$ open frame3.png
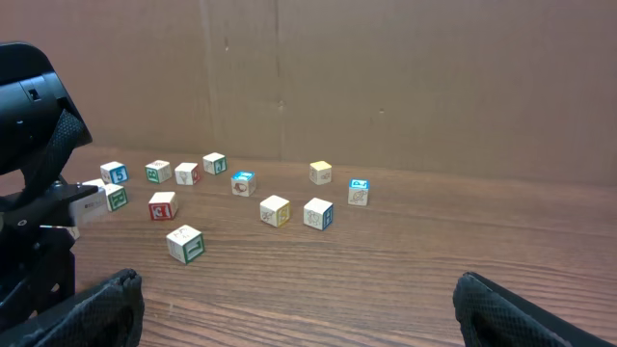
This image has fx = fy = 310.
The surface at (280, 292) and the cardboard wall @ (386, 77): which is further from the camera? cardboard wall @ (386, 77)
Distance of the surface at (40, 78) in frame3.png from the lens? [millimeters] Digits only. 178
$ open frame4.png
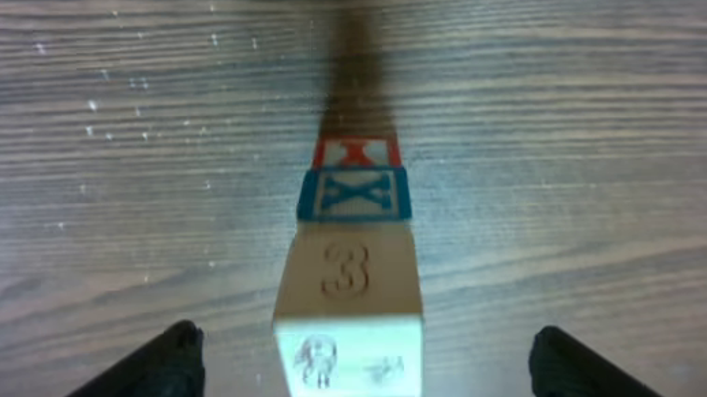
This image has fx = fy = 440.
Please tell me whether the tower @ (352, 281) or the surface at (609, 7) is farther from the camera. surface at (609, 7)
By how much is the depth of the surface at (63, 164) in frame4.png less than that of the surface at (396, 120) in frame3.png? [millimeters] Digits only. 404
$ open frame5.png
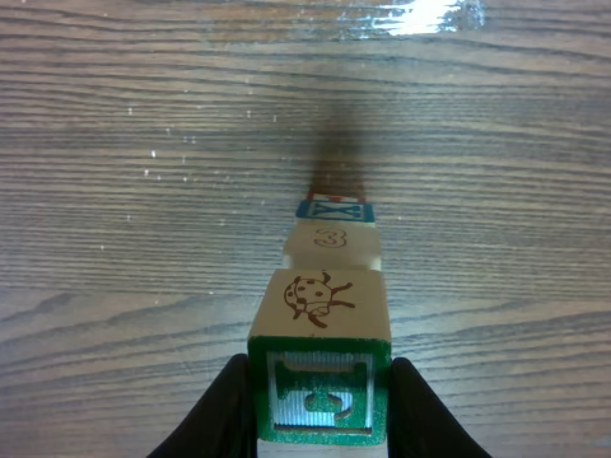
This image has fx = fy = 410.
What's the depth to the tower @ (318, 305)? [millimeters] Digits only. 94
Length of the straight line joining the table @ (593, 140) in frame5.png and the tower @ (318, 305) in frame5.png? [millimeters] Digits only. 177
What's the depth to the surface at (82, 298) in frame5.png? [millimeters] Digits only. 246
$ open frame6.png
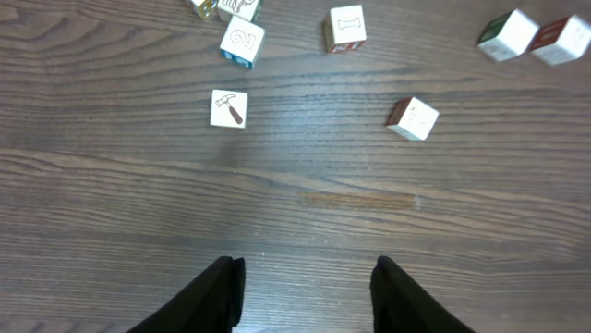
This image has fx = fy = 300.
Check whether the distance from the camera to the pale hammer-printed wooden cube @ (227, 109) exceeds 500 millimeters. no
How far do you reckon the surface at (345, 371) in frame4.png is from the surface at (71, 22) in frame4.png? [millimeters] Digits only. 140
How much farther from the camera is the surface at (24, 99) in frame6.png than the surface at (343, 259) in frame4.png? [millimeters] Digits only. 160
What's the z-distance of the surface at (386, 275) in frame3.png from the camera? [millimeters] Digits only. 356
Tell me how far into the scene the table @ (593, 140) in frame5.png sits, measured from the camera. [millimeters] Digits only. 189
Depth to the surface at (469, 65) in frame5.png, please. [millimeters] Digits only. 186
